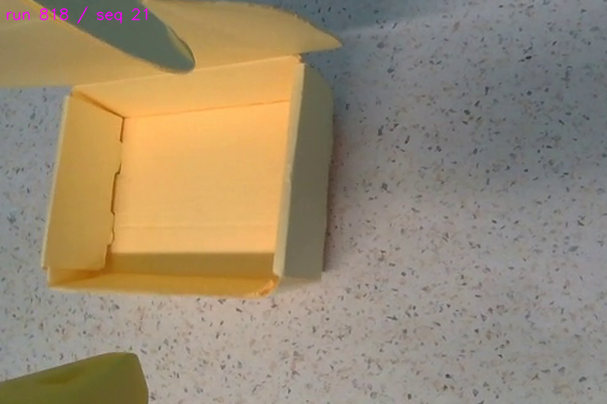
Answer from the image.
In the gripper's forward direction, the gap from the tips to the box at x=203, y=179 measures 19.0 cm.
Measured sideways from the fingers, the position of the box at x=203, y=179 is 10.4 cm left.
